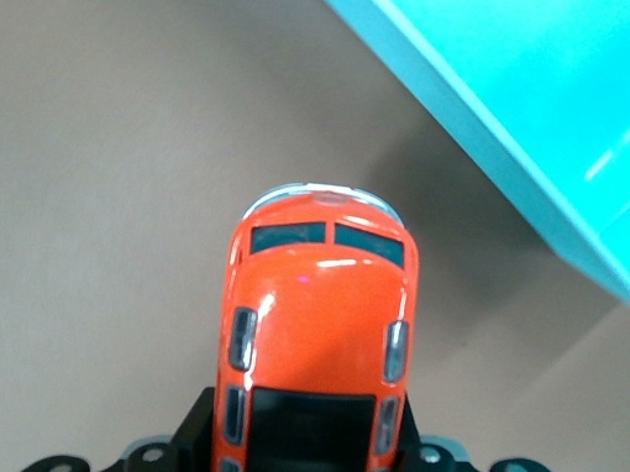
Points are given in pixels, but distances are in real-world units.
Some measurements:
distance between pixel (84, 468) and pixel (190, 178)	17.2 cm.
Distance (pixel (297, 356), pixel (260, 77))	18.4 cm.
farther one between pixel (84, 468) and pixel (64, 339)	Pixel (64, 339).
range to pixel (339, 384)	10.5 cm.
